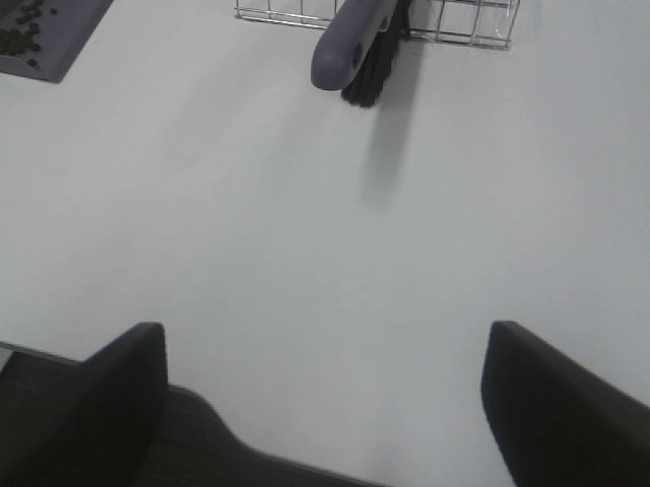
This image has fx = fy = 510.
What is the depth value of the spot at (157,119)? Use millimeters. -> 471 millimeters
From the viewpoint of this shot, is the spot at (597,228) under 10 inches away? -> No
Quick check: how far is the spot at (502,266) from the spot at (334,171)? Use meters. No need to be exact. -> 0.16 meters
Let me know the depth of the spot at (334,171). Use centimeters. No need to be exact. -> 44 centimeters
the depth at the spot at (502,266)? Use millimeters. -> 383 millimeters
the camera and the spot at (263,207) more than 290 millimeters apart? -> Yes
